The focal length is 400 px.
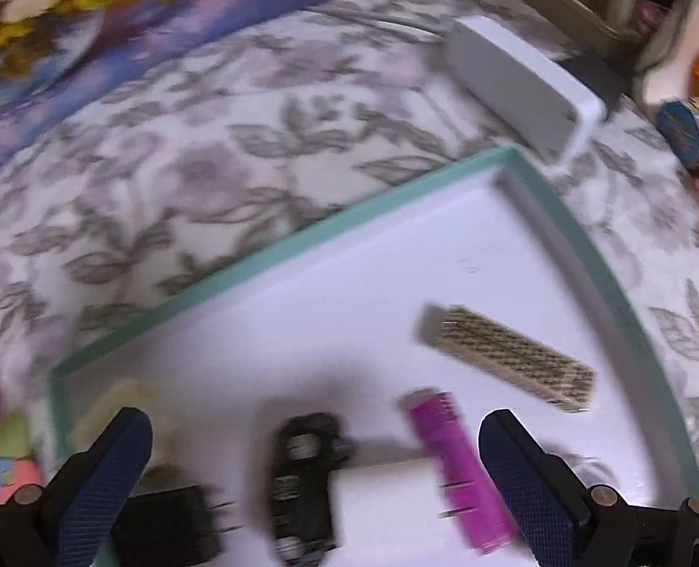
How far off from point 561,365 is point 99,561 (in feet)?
0.815

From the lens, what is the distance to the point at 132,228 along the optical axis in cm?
23.5

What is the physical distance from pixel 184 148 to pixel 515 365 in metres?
0.251

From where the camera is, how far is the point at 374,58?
0.269 metres

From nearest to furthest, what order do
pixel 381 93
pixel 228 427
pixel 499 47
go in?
pixel 228 427, pixel 499 47, pixel 381 93

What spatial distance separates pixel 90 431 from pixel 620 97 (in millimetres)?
390

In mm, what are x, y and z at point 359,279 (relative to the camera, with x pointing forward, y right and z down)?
(203, 5, -2)

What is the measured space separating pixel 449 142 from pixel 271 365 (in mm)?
171

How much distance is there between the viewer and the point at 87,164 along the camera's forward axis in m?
0.266

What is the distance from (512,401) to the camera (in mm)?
173

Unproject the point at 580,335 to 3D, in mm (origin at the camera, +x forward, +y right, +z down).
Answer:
(181, 121, 26)

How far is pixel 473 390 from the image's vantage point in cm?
17.7

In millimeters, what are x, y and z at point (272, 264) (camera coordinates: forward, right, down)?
(191, -37, -9)

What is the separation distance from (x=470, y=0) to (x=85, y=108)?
1.292ft

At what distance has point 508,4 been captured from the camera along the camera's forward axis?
29.7cm

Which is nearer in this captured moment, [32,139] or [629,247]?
[629,247]

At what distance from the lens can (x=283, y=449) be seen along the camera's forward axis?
0.146 meters

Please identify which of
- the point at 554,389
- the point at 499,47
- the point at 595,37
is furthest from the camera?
the point at 595,37

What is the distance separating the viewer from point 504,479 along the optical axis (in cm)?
9.0

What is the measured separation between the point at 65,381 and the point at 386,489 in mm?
185

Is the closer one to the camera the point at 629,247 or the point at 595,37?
the point at 629,247

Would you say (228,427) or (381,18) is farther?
(381,18)

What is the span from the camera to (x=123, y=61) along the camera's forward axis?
0.939 ft
